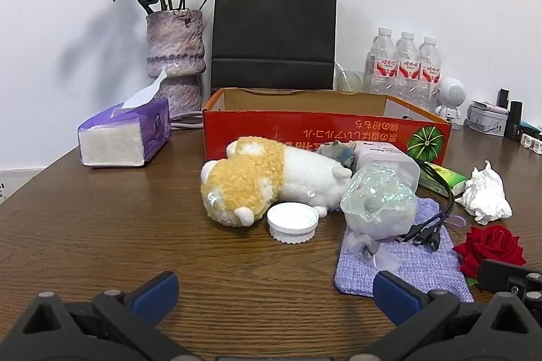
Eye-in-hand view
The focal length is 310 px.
(1) Of the white cap near (x=291, y=222) and the purple tissue box near (x=118, y=137), which one is farther from the camera?
Solution: purple tissue box
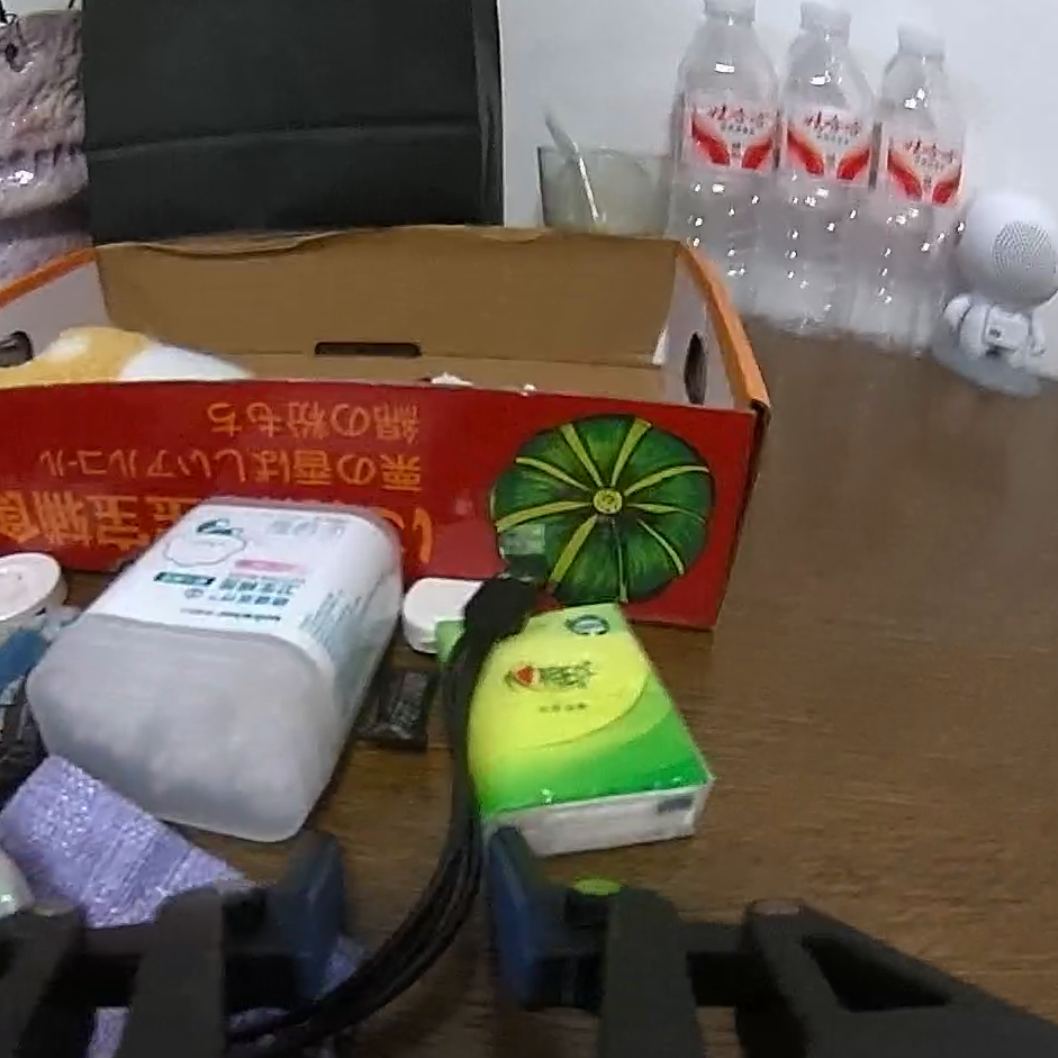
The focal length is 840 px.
(2) Of the green tissue pack and the red cardboard box, which one is farther from the camera?
Solution: red cardboard box
